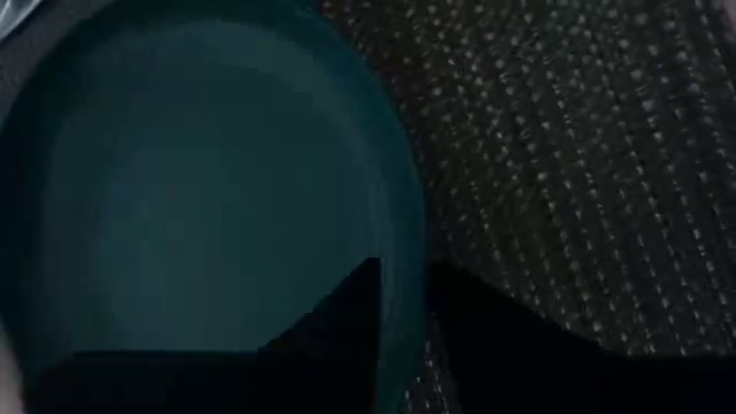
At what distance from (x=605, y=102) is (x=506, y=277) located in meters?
0.063

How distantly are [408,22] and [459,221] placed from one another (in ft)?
0.241

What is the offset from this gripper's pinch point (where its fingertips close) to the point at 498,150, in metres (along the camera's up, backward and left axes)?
(0.039, -0.015, -0.033)

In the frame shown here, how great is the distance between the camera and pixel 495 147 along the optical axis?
0.410 feet

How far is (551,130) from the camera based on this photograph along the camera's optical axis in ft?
0.393

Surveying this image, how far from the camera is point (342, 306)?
7.4cm

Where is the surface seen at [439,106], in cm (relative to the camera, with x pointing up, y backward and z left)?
(3.7, -13.0, -2.4)

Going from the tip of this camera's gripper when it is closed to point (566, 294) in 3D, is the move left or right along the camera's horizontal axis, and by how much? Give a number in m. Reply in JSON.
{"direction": "right", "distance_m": 0.053}

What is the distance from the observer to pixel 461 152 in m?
0.128

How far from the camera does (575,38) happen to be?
0.381 ft

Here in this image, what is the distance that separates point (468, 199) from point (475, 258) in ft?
0.067

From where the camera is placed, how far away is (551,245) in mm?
122

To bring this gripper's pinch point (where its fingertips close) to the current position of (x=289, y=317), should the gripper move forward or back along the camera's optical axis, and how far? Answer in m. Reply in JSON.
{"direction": "forward", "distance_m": 0.035}

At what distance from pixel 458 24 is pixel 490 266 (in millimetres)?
84

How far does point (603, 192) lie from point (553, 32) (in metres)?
0.053

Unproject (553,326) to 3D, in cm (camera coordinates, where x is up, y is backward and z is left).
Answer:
(-2.1, -6.6, -3.3)

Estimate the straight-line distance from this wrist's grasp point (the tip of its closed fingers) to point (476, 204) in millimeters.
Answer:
38

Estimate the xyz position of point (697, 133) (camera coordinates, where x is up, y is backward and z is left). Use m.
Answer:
(0.022, -0.107, -0.095)

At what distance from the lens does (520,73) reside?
4.80 inches

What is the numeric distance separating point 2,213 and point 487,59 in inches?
8.22

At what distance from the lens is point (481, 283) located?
8.7 centimetres

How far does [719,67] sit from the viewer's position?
0.105 meters
